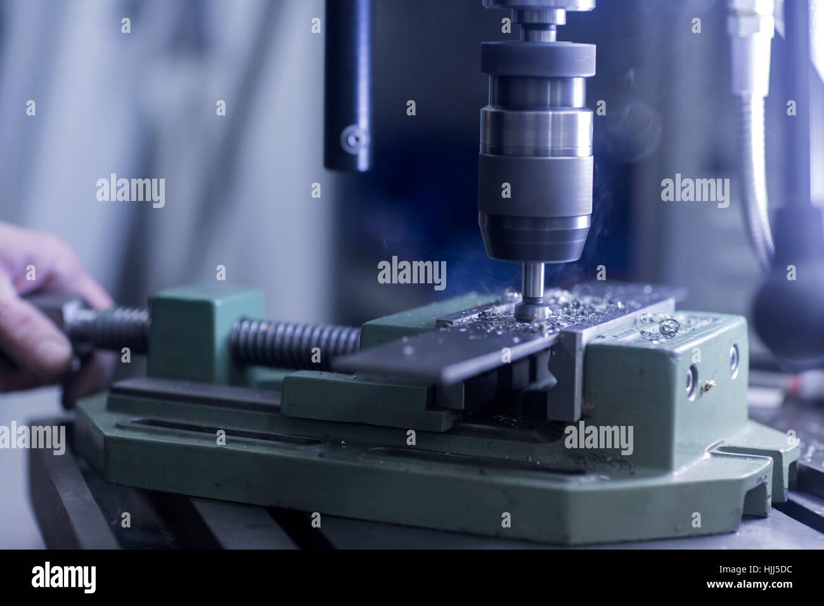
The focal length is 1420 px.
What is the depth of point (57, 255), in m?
0.936
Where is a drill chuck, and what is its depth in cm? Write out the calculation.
Pixel: (535, 151)
Opposite edges: (534, 260), (539, 43)
Apparent size = sqrt((539 - 534)^2 + (260 - 43)^2) = 217 px
Actual size ≈ 9.7 cm
Distance = focal length * actual size / apparent size = 1420 * 9.7 / 217 = 63.5 cm
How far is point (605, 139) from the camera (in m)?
0.784
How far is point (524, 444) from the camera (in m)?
0.638
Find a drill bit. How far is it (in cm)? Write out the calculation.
Pixel: (532, 294)
Opposite edges: (530, 321), (534, 261)
Apparent size = sqrt((534 - 530)^2 + (321 - 261)^2) = 60 px
Actual size ≈ 2.8 cm
Distance = focal length * actual size / apparent size = 1420 * 2.8 / 60 = 66.3 cm
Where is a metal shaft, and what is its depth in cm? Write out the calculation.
Pixel: (241, 337)
Opposite edges: (63, 328), (357, 347)
Apparent size = sqrt((357 - 63)^2 + (347 - 328)^2) = 295 px
Actual size ≈ 15.5 cm
Distance = focal length * actual size / apparent size = 1420 * 15.5 / 295 = 74.6 cm
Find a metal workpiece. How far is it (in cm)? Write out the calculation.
Pixel: (513, 343)
Opposite edges: (337, 370), (683, 296)
Apparent size = sqrt((683 - 337)^2 + (370 - 296)^2) = 354 px
Actual size ≈ 15.7 cm
Distance = focal length * actual size / apparent size = 1420 * 15.7 / 354 = 63.0 cm
